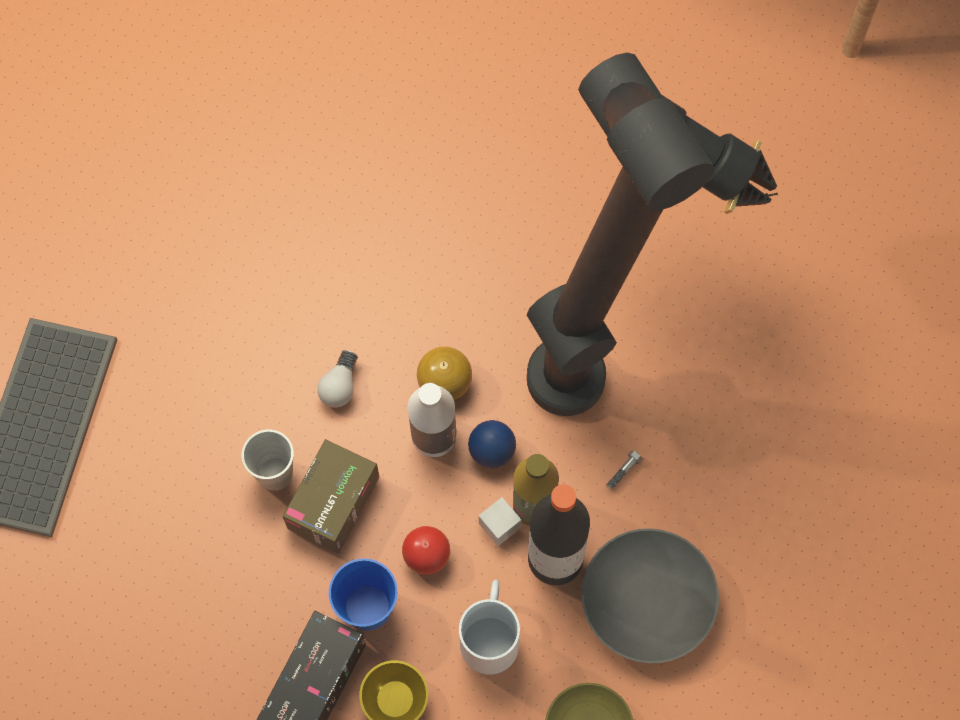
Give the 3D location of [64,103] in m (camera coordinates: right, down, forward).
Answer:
(-0.629, -0.388, 2.709)

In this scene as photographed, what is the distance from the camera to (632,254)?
83.90 inches

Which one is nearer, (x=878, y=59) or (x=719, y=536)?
(x=719, y=536)

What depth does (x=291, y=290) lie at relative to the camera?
8.523 feet

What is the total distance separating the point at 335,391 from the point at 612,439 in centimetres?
39.4

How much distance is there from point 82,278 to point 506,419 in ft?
2.144

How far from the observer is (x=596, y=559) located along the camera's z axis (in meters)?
2.416

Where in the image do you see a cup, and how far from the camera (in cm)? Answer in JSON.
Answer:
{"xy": [269, 459], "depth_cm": 250.3}

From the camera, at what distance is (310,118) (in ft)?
8.849

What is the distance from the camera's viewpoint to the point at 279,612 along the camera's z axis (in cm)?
243.0

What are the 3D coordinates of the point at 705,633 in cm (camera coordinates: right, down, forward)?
(29.9, 36.3, 237.6)

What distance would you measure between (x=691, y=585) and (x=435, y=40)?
926 mm

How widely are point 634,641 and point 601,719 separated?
113 millimetres

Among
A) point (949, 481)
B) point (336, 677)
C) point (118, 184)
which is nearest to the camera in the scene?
point (336, 677)

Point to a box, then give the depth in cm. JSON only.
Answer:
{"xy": [331, 496], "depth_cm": 242.1}

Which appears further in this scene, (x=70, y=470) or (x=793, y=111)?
(x=793, y=111)

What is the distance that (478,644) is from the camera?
2.409m

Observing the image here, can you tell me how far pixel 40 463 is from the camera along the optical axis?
249.0 cm

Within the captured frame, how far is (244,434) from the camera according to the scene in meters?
2.521
